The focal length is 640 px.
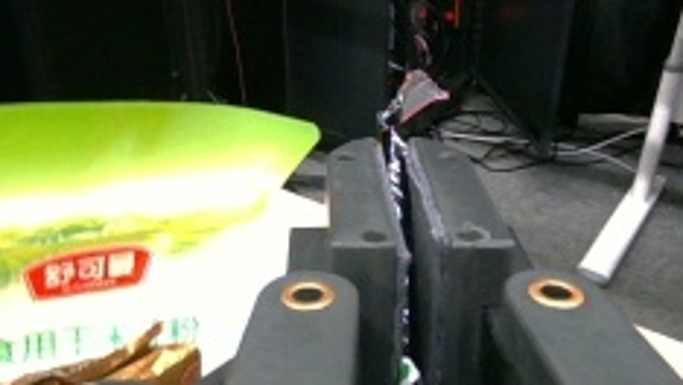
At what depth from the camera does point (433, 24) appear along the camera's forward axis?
180.7 cm

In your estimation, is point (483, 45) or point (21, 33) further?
point (483, 45)

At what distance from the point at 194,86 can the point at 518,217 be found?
0.853m

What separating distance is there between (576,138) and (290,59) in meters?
0.873

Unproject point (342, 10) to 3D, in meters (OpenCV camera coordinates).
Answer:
(0.004, -0.448, 1.528)

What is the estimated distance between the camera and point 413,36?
5.658 feet

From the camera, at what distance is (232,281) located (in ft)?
0.786

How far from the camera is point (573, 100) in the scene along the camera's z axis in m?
1.905

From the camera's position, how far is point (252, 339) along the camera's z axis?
6.4 centimetres

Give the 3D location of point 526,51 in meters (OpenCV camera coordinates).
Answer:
(0.497, -0.381, 1.681)

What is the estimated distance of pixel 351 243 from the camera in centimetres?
7.9

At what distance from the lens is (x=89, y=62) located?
1342 mm

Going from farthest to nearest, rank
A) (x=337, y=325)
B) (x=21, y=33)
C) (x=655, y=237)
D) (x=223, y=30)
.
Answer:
(x=655, y=237) > (x=223, y=30) > (x=21, y=33) > (x=337, y=325)

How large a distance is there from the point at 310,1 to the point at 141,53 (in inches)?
16.89

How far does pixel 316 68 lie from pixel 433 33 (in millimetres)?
397

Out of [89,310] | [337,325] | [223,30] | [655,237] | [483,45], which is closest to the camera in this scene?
[337,325]

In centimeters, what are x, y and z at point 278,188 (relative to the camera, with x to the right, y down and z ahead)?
(-2.4, -0.2, 24.6)

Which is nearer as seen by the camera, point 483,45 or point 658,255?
point 658,255

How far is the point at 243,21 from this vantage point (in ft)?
4.685

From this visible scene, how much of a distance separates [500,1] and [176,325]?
1700 millimetres

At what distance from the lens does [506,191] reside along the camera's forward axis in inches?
66.62

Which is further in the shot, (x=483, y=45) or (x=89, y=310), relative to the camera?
(x=483, y=45)

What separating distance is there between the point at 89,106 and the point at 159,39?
4.538 feet
